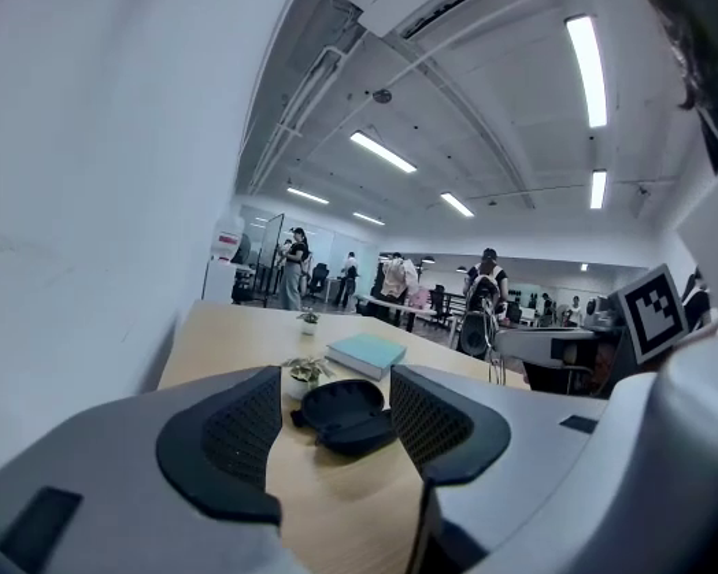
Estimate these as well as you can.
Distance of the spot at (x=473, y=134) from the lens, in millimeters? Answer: Depth: 2698 millimeters.
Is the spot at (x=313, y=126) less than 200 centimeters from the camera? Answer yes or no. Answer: No
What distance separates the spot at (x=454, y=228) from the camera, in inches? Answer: I'd estimate 209.2 inches.
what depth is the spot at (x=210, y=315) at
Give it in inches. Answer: That's 24.3 inches.
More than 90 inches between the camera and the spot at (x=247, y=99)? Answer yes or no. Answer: No
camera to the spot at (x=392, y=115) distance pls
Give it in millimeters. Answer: Close to 2679 millimeters.
